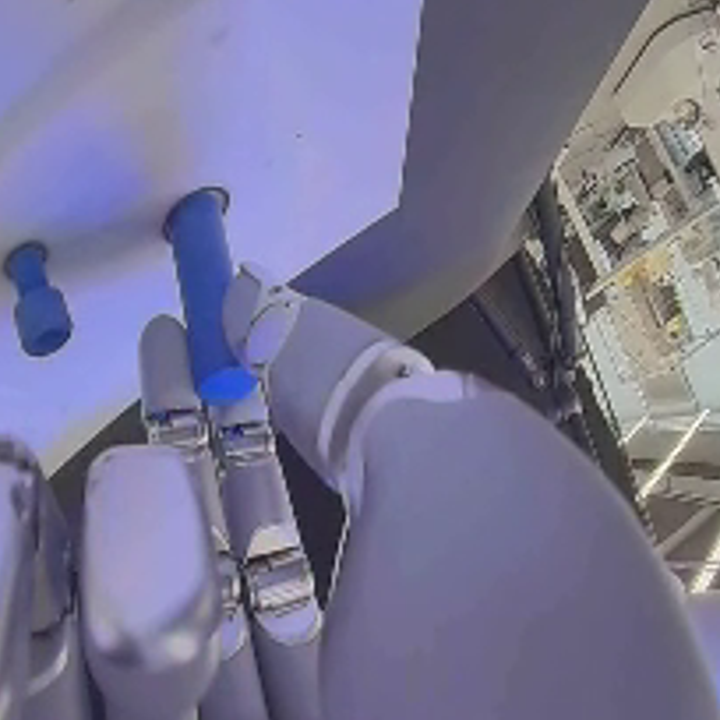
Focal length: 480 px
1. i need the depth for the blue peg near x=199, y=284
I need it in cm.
12.6 cm
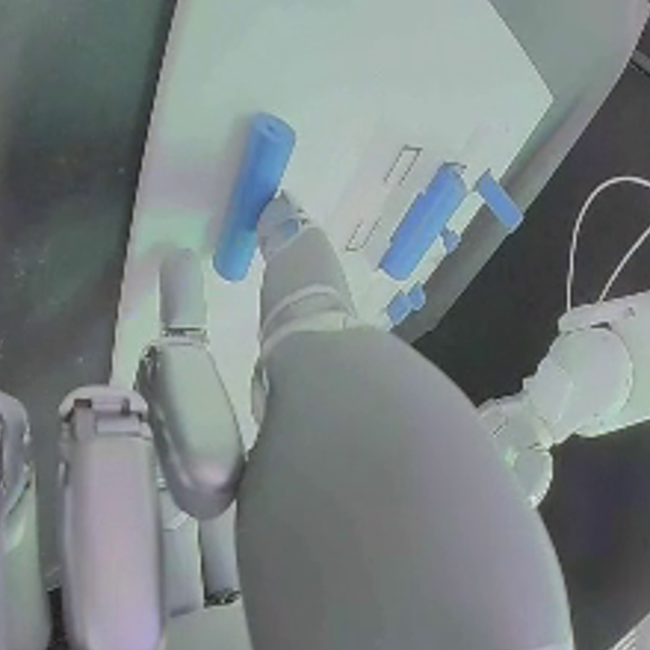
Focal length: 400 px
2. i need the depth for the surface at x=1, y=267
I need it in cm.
8.7 cm
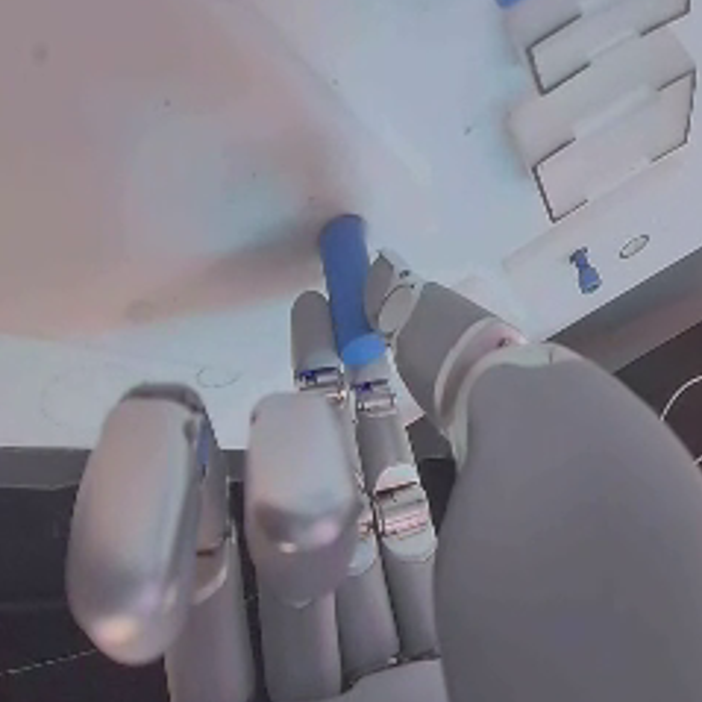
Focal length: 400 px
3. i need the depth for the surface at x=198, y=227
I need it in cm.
13.6 cm
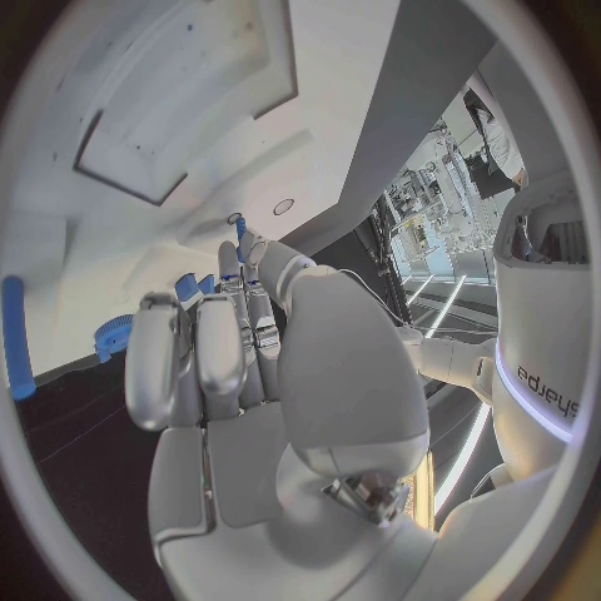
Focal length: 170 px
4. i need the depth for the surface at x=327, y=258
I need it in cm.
67.3 cm
